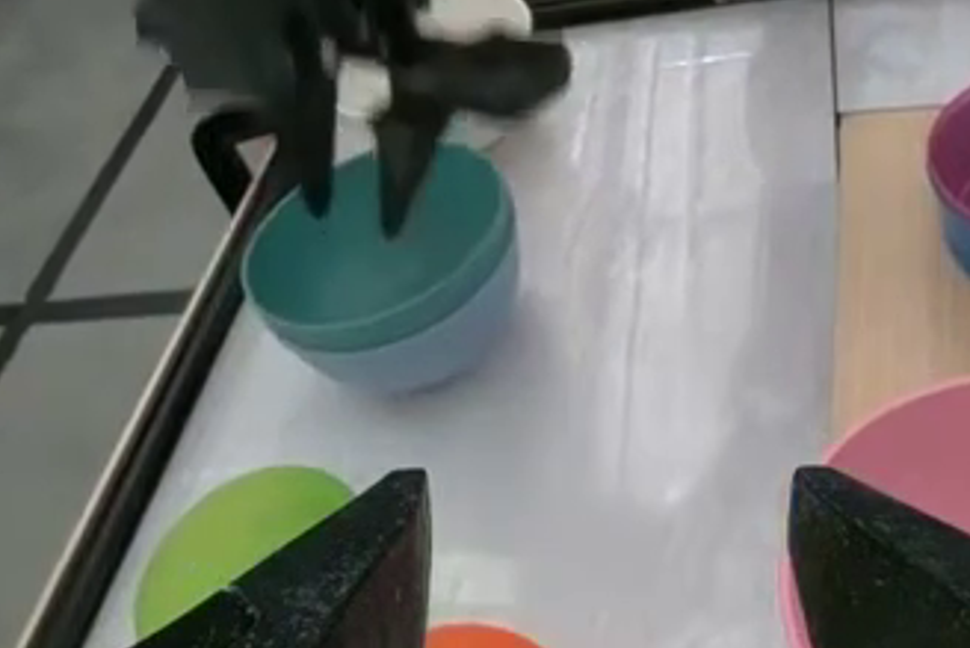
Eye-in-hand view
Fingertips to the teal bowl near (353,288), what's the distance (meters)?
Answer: Approx. 0.431 m.
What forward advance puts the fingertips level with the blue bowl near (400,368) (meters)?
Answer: Approx. 0.342 m.
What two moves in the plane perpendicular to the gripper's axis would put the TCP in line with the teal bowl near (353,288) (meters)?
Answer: 0.105 m to the left; 0.094 m down.
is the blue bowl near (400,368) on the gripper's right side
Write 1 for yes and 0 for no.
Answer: 0
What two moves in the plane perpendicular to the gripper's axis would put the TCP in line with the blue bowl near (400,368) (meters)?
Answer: 0.072 m to the left; 0.116 m down.
